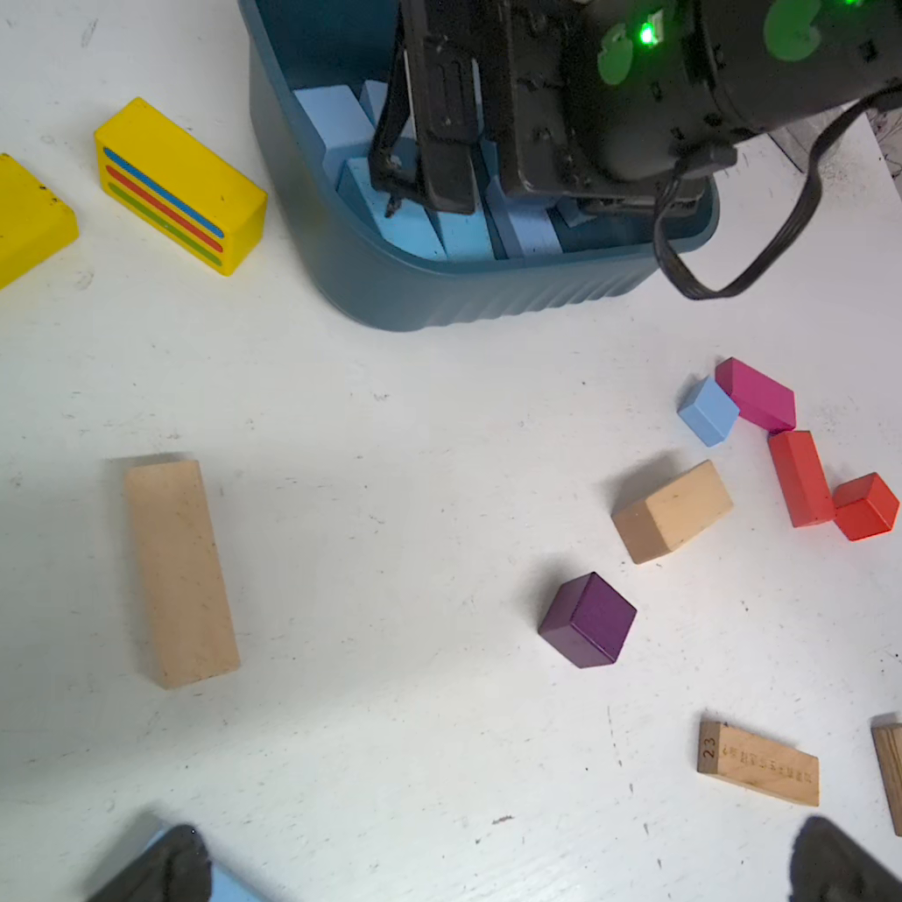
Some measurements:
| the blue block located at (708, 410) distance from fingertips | 32.1 centimeters. |
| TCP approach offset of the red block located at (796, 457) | 30.7 centimeters. |
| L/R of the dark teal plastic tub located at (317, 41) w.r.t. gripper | Left. |
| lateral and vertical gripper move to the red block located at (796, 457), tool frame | Right: 19.7 centimeters and down: 5.7 centimeters. |
